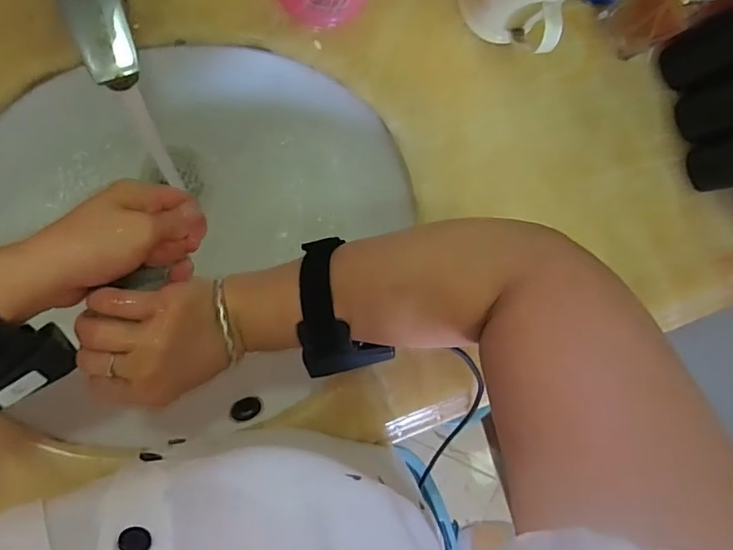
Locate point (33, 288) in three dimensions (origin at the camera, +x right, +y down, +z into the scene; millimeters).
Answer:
(-188, 7, 284)

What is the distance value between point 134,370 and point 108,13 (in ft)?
0.756

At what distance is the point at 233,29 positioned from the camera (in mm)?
426

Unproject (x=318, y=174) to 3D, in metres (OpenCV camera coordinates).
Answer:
(-0.050, -0.105, 0.533)

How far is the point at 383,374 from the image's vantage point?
0.459 meters

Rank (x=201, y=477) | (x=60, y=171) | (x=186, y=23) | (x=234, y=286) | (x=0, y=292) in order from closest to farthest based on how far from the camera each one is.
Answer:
(x=201, y=477) → (x=0, y=292) → (x=234, y=286) → (x=186, y=23) → (x=60, y=171)

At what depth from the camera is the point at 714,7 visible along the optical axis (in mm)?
456

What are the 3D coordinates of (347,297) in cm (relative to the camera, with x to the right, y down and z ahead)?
(-1.3, 1.5, 33.3)

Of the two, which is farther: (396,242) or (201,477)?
(396,242)

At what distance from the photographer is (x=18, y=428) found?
0.388 metres

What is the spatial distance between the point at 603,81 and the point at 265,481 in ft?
1.498

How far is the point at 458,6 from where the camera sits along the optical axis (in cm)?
46.4

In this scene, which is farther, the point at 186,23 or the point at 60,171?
the point at 60,171

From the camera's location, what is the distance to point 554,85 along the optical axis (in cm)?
47.9

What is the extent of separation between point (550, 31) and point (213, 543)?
0.410 m

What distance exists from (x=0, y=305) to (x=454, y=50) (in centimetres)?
40.3

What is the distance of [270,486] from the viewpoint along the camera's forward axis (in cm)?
22.5

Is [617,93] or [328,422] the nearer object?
[328,422]

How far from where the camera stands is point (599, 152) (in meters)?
0.499

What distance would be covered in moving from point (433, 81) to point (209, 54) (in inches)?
8.47

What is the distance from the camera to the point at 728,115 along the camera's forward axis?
0.470 m

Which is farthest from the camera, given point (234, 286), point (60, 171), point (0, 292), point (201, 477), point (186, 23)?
point (60, 171)

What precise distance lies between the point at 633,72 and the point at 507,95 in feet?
0.416
